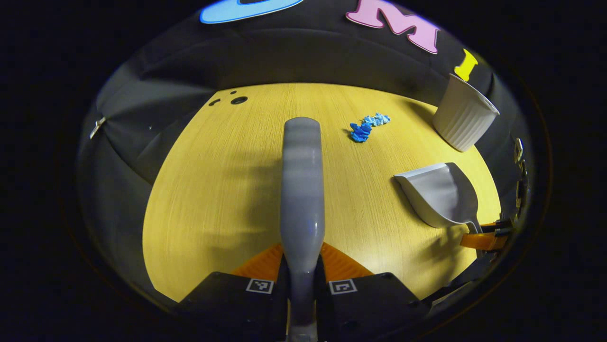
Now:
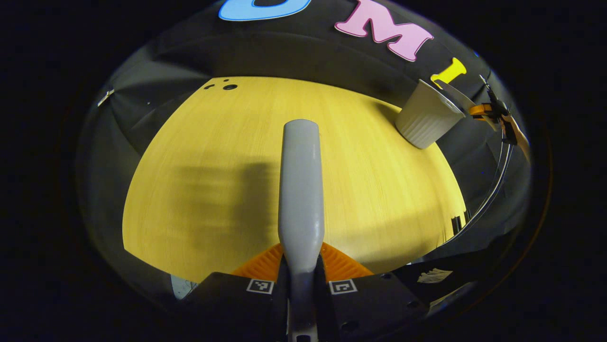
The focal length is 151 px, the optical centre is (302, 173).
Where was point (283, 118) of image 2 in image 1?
hidden
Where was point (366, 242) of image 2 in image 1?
hidden
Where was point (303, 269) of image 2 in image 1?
on the gripper
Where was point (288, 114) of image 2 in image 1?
hidden
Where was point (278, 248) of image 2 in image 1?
on the gripper
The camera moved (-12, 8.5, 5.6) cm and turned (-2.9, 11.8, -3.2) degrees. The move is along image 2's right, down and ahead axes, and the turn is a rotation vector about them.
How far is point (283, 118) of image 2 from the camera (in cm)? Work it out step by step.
In image 1: hidden, so can't triangulate
Estimated depth ≈ 36.4 cm
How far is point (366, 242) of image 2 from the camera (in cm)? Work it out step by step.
In image 1: hidden, so can't triangulate
Estimated depth ≈ 22.8 cm
